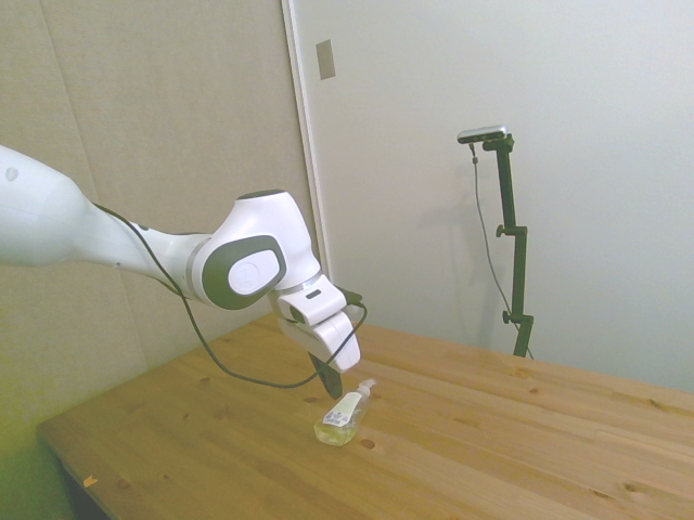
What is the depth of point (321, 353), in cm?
60.7
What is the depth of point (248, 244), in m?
0.517
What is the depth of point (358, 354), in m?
0.580
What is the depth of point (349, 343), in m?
0.571
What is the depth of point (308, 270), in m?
0.588
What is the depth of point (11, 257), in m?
0.379
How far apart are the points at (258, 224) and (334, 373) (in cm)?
27.1
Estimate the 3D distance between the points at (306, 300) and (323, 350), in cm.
7.8
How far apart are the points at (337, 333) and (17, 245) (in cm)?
35.1
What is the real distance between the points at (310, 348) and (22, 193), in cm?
40.0
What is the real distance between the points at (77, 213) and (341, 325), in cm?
32.4
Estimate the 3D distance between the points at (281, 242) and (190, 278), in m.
0.121
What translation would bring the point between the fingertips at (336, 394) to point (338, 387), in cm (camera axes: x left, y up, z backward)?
-0.4, 1.6, 1.3
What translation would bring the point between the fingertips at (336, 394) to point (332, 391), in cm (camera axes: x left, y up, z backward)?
0.6, 1.1, 1.9
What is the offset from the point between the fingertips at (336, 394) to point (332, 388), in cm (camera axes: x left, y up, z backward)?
0.6, 1.7, 2.1
